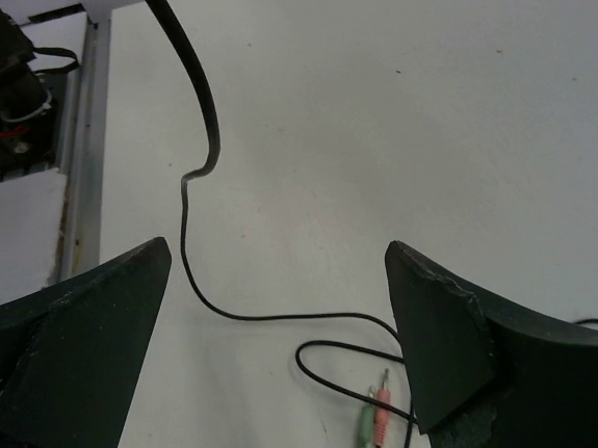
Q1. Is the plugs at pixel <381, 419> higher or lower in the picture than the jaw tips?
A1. lower

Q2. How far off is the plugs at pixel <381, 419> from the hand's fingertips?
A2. 0.18m

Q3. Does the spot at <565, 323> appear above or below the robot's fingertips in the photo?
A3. below

